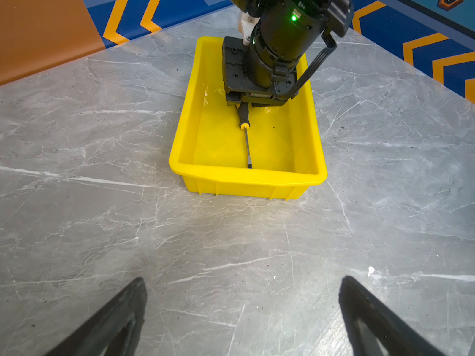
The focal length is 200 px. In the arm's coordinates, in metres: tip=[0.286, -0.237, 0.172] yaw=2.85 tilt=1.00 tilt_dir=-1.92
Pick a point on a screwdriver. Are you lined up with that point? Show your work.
Screwdriver: pixel (246, 144)
Spot straight below the gripper: (232, 296)
Offset right in the picture ≈ 0.017 m
Offset up in the picture ≈ 0.196 m
Picture right, in the arm's axes = (cos(yaw), sin(yaw)) = (cos(2.85), sin(2.85)) = (-0.958, 0.287)
Picture up, in the arm's axes = (-sin(yaw), cos(yaw)) = (-0.287, -0.958)
Move = offset right × picture right + offset up × picture up = 0.017 × (-0.958, 0.287) + 0.196 × (-0.287, -0.958) = (-0.073, -0.183) m
Goal = tip + move = (0.286, -0.237) + (-0.073, -0.183) = (0.213, -0.420) m
Distance to move = √((-0.073)² + (-0.183)²) = 0.197 m
Lined up (within 0.02 m)? 0.197 ≥ 0.02, so no
